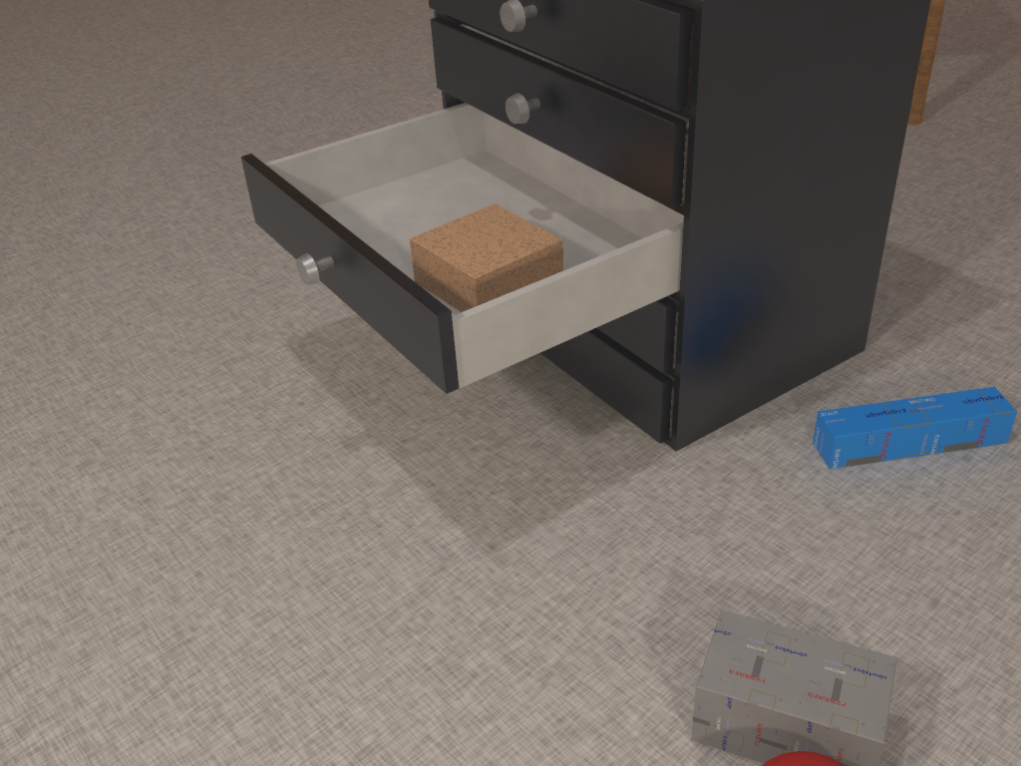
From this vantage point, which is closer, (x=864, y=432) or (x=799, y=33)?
(x=799, y=33)

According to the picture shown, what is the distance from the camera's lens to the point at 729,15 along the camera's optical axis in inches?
29.97

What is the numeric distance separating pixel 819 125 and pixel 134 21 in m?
1.848

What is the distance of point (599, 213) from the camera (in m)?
1.018

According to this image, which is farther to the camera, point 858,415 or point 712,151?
point 858,415

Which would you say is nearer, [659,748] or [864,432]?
[659,748]

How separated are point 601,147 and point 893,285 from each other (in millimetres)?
510

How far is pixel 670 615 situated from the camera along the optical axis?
831mm

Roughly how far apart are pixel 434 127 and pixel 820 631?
0.648 m

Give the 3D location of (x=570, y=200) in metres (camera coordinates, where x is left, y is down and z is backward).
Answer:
(-0.062, -0.187, -1.045)

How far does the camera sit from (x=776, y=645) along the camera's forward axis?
28.49 inches

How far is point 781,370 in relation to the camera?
1.035 m

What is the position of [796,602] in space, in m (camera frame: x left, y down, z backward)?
(-0.234, 0.180, -0.835)

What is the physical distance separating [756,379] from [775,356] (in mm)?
30

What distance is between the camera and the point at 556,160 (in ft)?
3.430

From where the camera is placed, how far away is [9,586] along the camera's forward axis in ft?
2.935

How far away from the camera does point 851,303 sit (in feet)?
3.455
